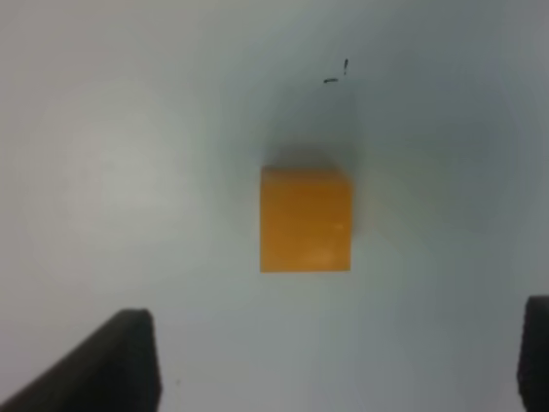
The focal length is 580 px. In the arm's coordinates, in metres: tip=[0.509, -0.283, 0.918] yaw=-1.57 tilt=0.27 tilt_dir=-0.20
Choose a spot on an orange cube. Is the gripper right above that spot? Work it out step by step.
Orange cube: pixel (304, 220)
Going straight down, the gripper lands at: (303, 217)
Error right in the picture ≈ 0.000 m
Error up in the picture ≈ -0.001 m
Picture right, in the arm's axes = (cos(yaw), sin(yaw)) = (cos(-1.57), sin(-1.57)) = (0.001, -1.000)
Picture up, in the arm's axes = (-sin(yaw), cos(yaw)) = (1.000, 0.001)
Move = error right × picture right + error up × picture up = 0.000 × (0.001, -1.000) + (-0.001) × (1.000, 0.001) = (-0.001, 0.000) m
New position = tip + move = (0.509, -0.283) + (-0.001, 0.000) = (0.508, -0.283) m
Length of the move = √((-0.001)² + 0.000²) = 0.001 m
Lined up (within 0.02 m)? 0.001 < 0.02, so yes
